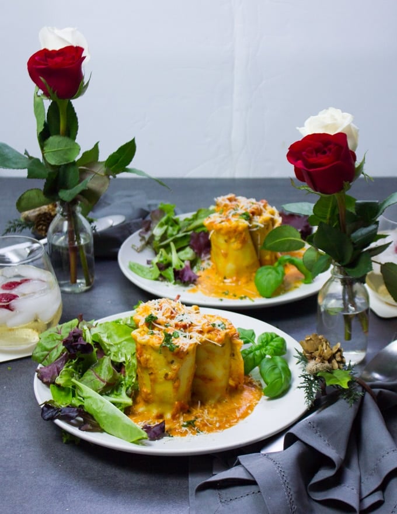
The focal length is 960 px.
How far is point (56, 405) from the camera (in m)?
0.92
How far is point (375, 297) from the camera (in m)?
1.18
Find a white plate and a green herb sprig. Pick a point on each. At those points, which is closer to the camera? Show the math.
White plate: at (223, 439), depth ≈ 89.1 cm
Green herb sprig: at (267, 360), depth ≈ 98.2 cm
Depths: 89.1 < 98.2
Closer to the camera: white plate
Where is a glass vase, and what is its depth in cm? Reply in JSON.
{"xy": [344, 314], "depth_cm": 102.6}
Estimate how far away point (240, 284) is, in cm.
124.1
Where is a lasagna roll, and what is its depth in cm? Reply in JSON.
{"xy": [183, 357], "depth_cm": 91.4}
